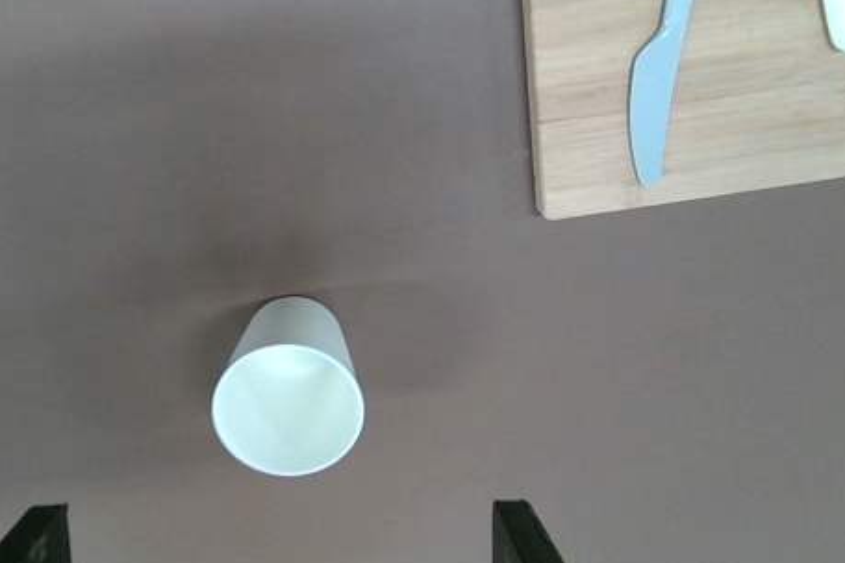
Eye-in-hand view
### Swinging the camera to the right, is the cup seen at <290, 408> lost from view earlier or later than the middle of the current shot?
Earlier

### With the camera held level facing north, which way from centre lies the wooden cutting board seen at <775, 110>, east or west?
East

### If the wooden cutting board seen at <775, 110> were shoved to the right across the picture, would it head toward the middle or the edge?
The edge

